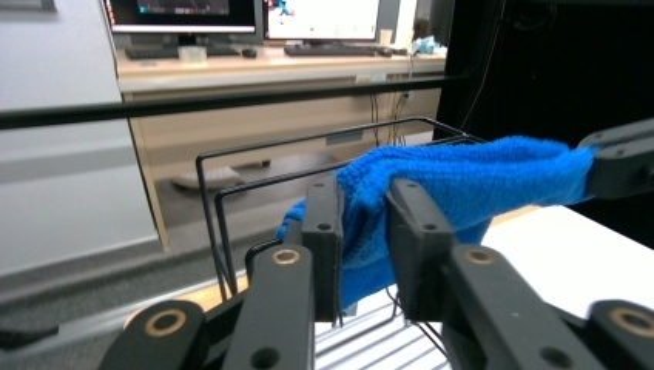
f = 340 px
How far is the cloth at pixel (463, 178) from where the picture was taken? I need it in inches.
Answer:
5.0 inches
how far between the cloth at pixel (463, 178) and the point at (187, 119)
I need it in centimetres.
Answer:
129.0 centimetres
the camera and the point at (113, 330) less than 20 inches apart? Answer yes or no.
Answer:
no
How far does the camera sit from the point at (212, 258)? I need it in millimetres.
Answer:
1374 millimetres
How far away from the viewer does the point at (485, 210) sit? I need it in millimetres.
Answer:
134 millimetres
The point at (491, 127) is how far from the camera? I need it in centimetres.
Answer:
153.7 centimetres
